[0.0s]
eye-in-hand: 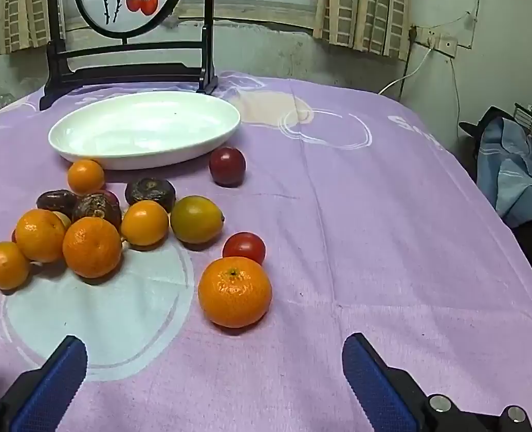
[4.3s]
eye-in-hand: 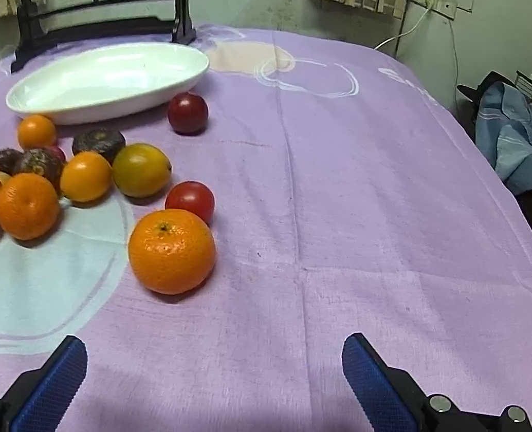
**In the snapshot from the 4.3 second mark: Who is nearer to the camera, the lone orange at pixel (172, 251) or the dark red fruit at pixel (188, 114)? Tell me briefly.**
the lone orange

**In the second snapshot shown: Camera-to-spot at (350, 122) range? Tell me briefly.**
Maybe 33.1 cm.

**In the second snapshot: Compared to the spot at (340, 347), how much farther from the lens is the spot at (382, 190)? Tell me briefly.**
Estimated 10.0 cm.

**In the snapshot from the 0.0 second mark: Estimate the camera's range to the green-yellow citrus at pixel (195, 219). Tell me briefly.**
About 23.3 cm.

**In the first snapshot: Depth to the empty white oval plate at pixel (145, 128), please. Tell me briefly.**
About 42.1 cm.

